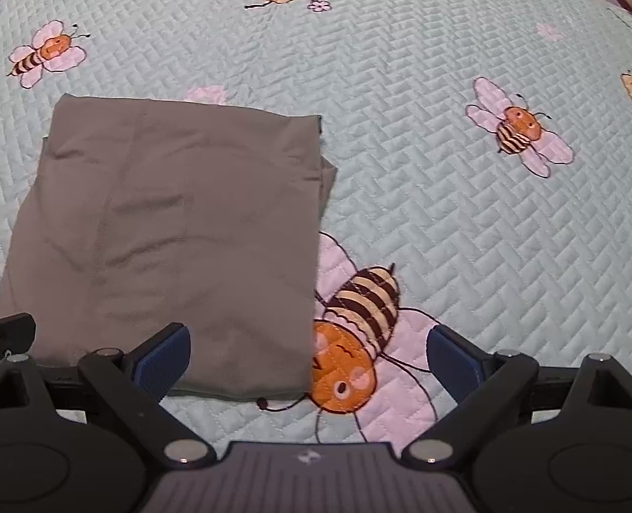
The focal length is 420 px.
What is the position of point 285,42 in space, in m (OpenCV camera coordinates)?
(-0.035, -0.243, 0.430)

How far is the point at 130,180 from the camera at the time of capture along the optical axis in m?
0.307

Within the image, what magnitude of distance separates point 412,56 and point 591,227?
0.914 feet

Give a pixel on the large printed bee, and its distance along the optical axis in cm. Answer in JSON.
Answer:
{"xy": [354, 329], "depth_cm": 29.6}

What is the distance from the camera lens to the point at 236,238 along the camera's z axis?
298 mm

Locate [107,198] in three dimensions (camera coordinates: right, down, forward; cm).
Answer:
(-16.4, -4.4, 29.7)

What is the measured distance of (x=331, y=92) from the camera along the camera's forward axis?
39.8cm

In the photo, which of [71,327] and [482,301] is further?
[482,301]

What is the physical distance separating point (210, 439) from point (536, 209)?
1.122ft

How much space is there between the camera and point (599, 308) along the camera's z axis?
0.317 m

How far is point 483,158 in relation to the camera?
379 mm

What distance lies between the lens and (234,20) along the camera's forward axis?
443mm

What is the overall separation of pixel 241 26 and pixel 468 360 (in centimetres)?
46.8

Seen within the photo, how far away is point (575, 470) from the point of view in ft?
0.158

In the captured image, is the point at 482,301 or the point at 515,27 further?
the point at 515,27

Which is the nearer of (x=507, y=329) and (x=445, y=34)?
(x=507, y=329)

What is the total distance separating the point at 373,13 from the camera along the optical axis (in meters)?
0.473

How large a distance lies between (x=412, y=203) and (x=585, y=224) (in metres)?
0.190
